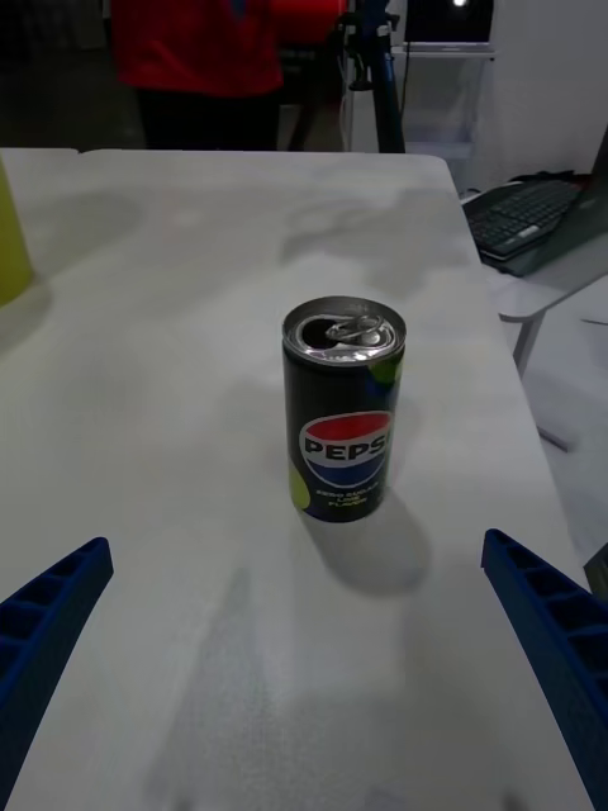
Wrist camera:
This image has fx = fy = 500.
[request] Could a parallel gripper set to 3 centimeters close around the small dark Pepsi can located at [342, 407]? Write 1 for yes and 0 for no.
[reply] 0
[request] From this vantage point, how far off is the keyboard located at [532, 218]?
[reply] Approx. 93.3 centimeters.
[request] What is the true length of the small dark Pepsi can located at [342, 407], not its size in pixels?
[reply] Approx. 11.2 centimeters.
